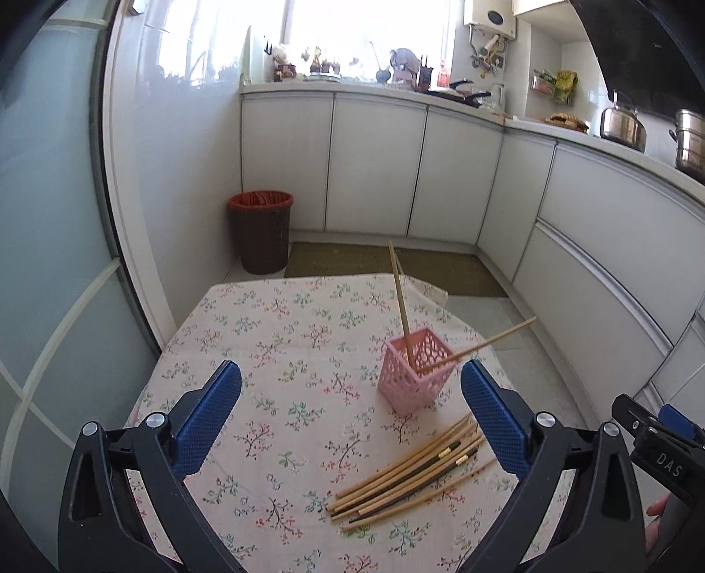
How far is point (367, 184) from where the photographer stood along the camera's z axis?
1132 mm

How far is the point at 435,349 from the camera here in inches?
13.82

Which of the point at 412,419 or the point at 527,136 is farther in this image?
the point at 527,136

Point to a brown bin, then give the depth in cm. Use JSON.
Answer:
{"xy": [261, 232], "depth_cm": 94.3}

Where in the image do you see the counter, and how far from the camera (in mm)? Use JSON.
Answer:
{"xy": [352, 94], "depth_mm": 894}

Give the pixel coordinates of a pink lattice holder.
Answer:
(414, 370)

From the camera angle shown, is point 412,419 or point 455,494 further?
point 412,419

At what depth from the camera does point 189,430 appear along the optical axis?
0.064 m

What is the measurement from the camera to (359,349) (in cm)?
45.1

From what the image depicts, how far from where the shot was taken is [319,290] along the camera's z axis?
56.0 centimetres

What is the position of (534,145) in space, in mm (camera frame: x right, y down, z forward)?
(721, -568, 785)

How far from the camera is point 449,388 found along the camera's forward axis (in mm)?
392

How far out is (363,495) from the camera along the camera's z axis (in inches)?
9.73

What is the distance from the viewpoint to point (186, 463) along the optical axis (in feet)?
0.190

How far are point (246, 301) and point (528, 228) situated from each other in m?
1.020

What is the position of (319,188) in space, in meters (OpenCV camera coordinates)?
(-0.147, -0.438, 1.135)

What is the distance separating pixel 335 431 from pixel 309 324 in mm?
211

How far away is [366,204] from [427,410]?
3.296 feet

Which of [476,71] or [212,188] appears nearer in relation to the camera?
[212,188]

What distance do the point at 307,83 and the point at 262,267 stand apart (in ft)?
2.550
